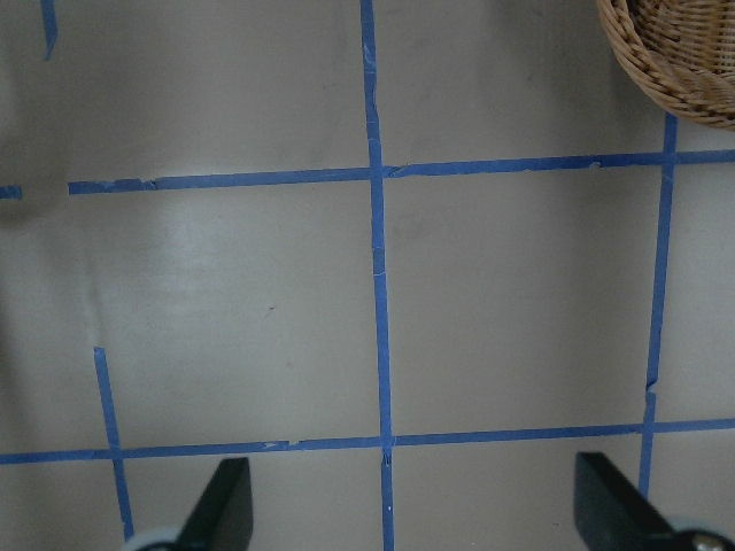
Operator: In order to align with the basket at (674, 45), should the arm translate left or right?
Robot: right
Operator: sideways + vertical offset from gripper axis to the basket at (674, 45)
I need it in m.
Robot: right 0.216 metres, up 0.208 metres
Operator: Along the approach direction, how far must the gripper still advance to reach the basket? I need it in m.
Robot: ~0.255 metres
